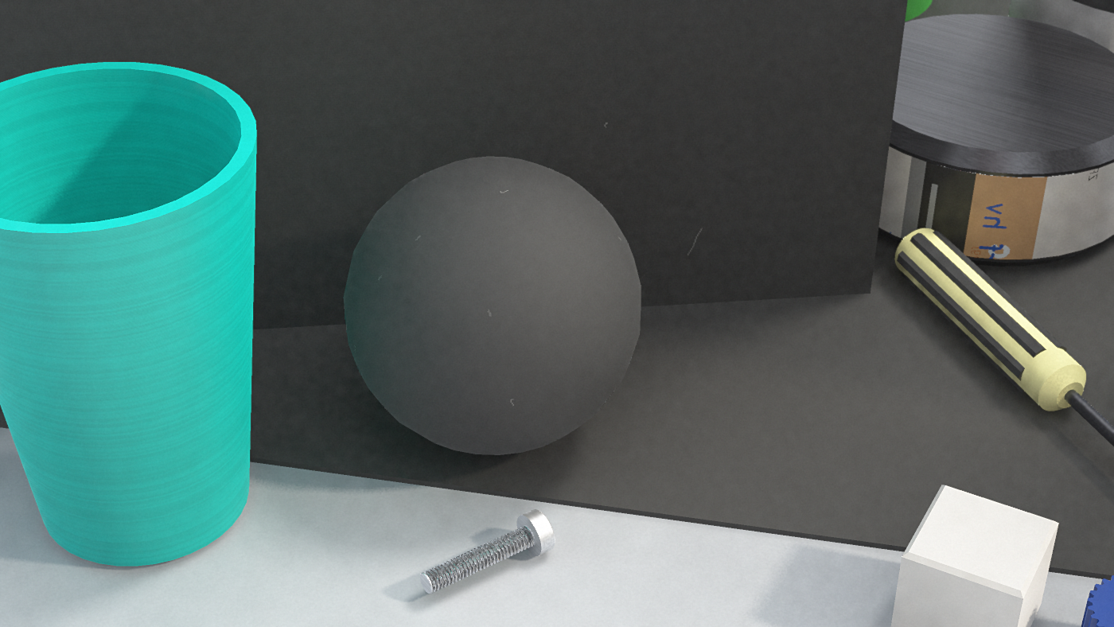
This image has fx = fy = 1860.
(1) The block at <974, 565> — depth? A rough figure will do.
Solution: 366 millimetres
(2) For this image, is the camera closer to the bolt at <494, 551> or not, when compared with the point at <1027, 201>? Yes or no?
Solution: yes
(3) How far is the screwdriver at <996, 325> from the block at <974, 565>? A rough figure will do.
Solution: 99 millimetres
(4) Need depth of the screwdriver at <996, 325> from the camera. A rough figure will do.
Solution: 450 millimetres
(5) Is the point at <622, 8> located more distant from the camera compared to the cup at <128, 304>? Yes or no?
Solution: yes
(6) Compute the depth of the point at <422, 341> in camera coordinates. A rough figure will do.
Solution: 389 millimetres
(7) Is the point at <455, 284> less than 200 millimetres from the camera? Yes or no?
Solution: no
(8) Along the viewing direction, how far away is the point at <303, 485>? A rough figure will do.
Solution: 421 millimetres
